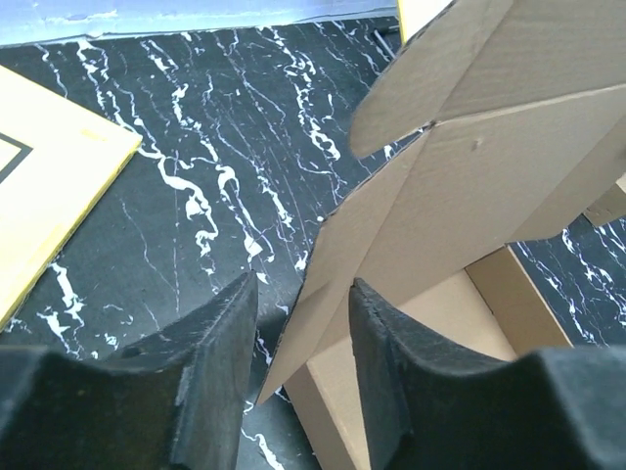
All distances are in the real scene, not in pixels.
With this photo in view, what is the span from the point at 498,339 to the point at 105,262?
0.394 m

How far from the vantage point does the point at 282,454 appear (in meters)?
0.283

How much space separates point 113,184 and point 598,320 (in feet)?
1.952

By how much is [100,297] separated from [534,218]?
368 mm

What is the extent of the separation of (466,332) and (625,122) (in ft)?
0.755

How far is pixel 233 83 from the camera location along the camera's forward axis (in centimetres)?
41.6

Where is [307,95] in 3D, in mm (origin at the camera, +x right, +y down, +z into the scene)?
(2, -169, 455)

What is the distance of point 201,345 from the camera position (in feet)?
0.269

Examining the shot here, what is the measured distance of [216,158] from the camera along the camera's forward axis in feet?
1.205

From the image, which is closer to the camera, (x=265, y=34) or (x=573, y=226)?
(x=265, y=34)

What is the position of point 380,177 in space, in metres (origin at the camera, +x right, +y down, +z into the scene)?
(0.027, -0.021, 0.137)

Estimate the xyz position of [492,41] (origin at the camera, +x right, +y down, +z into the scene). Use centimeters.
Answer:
(5.8, -6.1, 11.8)

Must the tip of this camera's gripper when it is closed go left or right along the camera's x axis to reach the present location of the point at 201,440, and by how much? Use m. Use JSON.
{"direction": "left", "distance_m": 0.017}

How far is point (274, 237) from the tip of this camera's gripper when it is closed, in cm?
21.0

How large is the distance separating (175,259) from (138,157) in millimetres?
101

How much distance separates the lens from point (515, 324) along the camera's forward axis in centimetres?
40.9

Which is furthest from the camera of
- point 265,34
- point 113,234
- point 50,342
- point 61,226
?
point 265,34

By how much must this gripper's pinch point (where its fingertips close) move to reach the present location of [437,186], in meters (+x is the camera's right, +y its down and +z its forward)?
(0.063, -0.043, 0.028)

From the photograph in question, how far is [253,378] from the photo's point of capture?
29.9cm

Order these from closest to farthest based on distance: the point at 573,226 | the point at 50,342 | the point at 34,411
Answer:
the point at 34,411
the point at 50,342
the point at 573,226

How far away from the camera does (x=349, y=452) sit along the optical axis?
0.831ft

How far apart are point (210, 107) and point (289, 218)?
14.2 centimetres

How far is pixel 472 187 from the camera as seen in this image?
20.5 cm

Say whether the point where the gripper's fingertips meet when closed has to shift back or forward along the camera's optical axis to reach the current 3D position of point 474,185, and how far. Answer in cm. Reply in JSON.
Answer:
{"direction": "forward", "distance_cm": 5.4}

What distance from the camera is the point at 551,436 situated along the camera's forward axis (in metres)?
0.030

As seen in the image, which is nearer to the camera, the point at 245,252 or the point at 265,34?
the point at 245,252

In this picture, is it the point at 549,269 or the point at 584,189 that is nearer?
the point at 584,189
